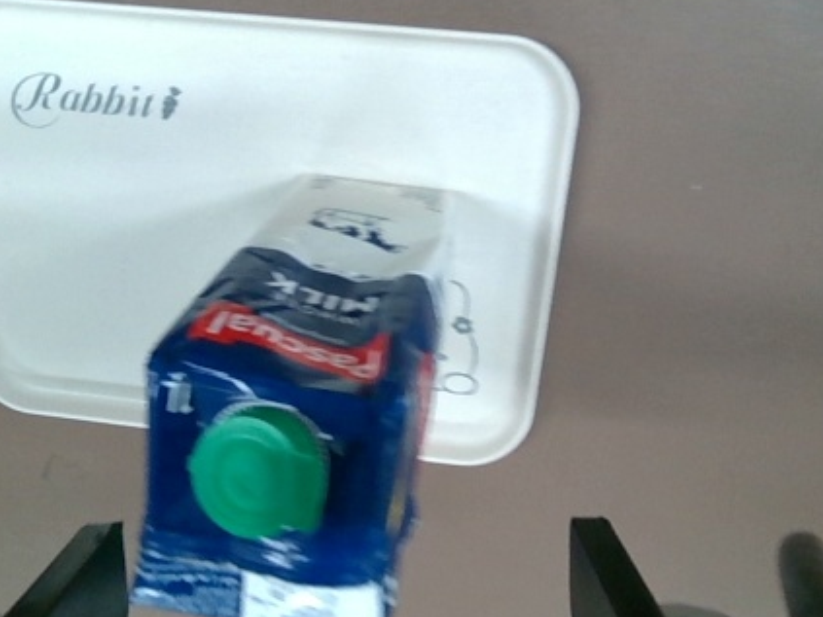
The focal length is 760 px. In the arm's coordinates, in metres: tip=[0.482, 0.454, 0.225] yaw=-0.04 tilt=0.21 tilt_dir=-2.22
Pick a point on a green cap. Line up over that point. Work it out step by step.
Green cap: pixel (261, 460)
Going straight down, the gripper lands at: (364, 472)
Error right in the picture ≈ -0.024 m
Error up in the picture ≈ 0.007 m
Picture right, in the arm's axes = (cos(yaw), sin(yaw)) = (cos(-0.04), sin(-0.04)) = (0.999, -0.040)
Picture up, in the arm's axes = (-sin(yaw), cos(yaw)) = (0.040, 0.999)
Move = error right × picture right + error up × picture up = -0.024 × (0.999, -0.040) + 0.007 × (0.040, 0.999) = (-0.024, 0.008) m
Target = tip + move = (0.482, 0.454) + (-0.024, 0.008) = (0.458, 0.462) m
Length of the move = √((-0.024)² + 0.008²) = 0.025 m
Lined up before moving (within 0.02 m)? 0.025 ≥ 0.02, so no
